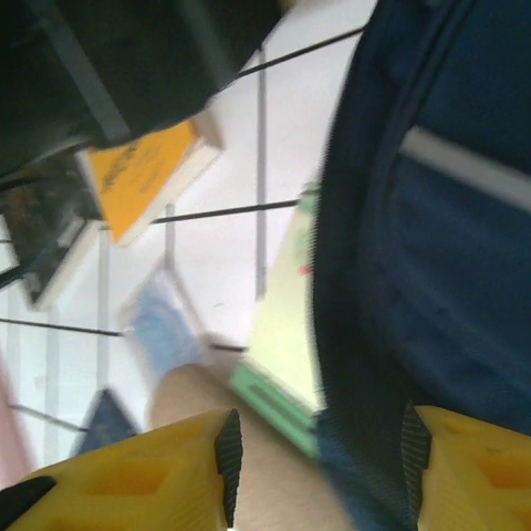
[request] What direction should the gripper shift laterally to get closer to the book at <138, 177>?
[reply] left
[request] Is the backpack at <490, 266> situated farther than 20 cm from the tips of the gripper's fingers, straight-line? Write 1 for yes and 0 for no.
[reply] 0
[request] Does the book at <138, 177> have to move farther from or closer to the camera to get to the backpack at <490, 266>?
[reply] closer
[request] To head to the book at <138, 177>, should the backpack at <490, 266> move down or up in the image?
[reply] up
